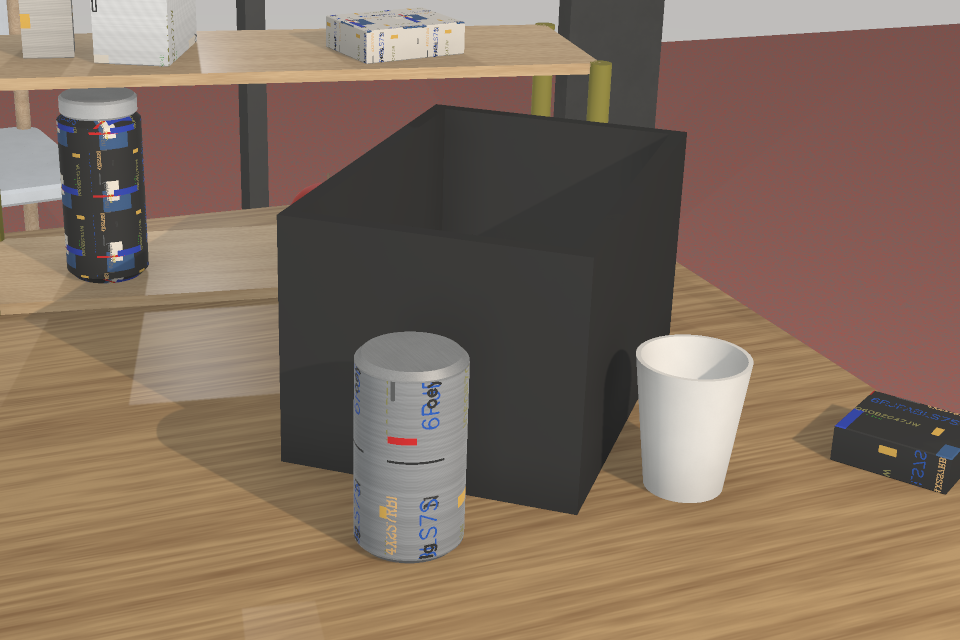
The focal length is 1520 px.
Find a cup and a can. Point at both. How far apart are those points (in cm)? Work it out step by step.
Cup: pixel (689, 413), depth ≈ 93.2 cm
Can: pixel (410, 445), depth ≈ 85.3 cm
Difference in the image plane ≈ 16.8 cm
Depth difference = 93.2 - 85.3 = 7.9 cm
Straight-line distance = sqrt(difference in the image plane^2 + depth difference^2) = sqrt(16.8^2 + 7.9^2) = 18.6 cm
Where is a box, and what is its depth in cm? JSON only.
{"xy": [901, 441], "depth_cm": 99.7}
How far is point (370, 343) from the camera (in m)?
0.876
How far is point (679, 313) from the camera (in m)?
1.265
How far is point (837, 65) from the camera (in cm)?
597.6
